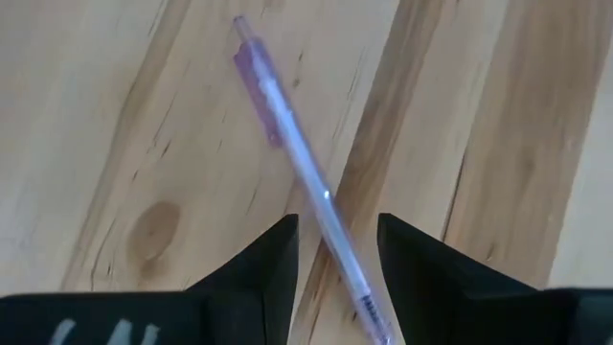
The separation between the fingertips and the lilac pen at (286, 144) measures 0.041m.
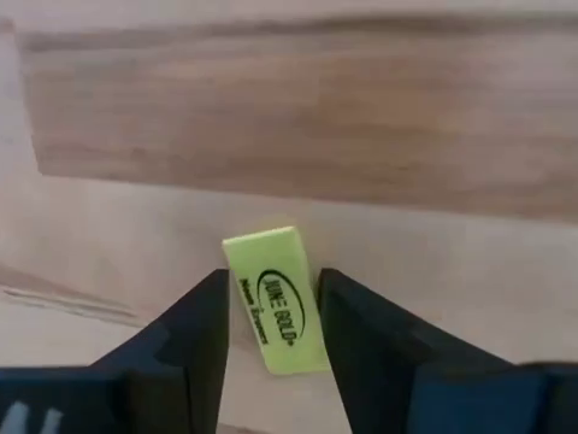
The separation between the fingertips and the small yellow-green eraser at (270, 295) measures 0.005m.
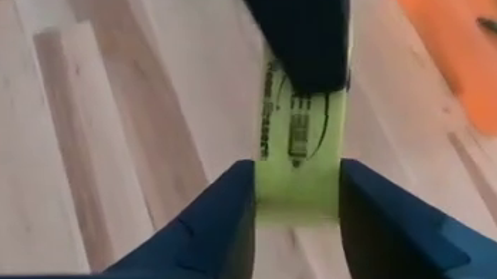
The separation between the fingertips and the short yellow-green stick at (301, 150) measures 0.011m.
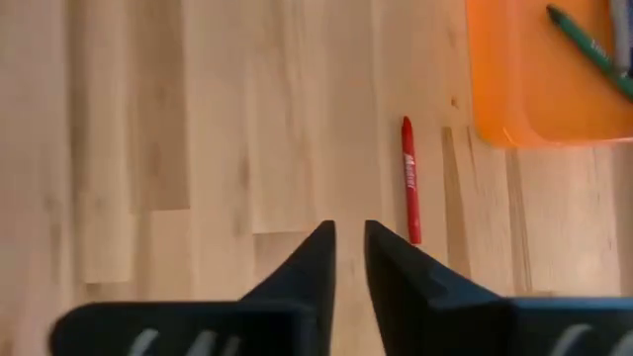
The separation between the fingertips and the orange bin at (535, 68) measures 0.202m.
